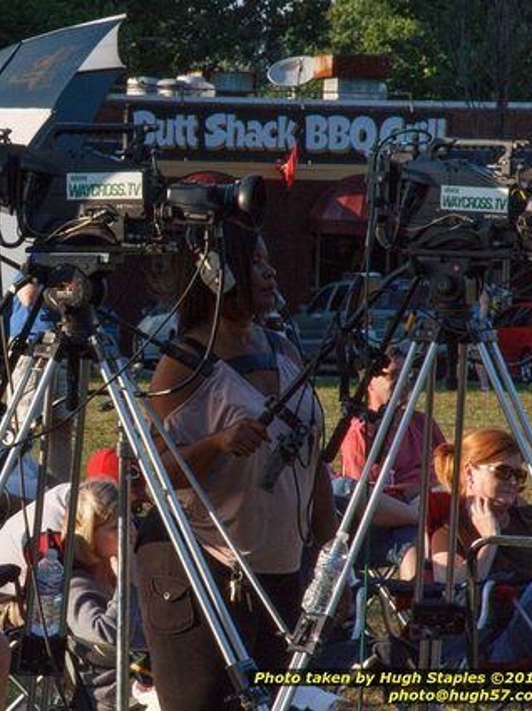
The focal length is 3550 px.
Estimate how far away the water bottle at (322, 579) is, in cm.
802.3
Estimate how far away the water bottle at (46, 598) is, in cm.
1028.5
